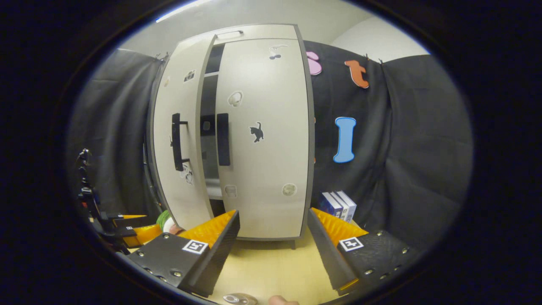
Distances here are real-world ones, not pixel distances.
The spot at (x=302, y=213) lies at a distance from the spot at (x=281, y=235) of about 5.2in.
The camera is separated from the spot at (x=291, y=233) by 15.7in.
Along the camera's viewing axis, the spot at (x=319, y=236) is 3.9in out.
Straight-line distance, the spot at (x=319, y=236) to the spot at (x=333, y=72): 37.3in.
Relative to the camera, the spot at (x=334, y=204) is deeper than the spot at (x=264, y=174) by 2.5in.
